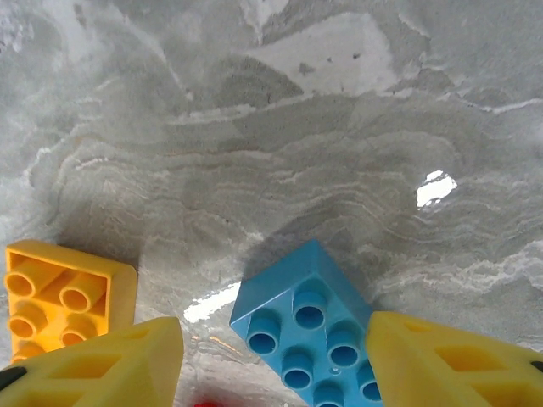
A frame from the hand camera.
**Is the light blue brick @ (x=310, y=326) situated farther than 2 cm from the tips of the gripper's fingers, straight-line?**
No.

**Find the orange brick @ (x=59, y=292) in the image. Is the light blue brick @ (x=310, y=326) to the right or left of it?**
Right.

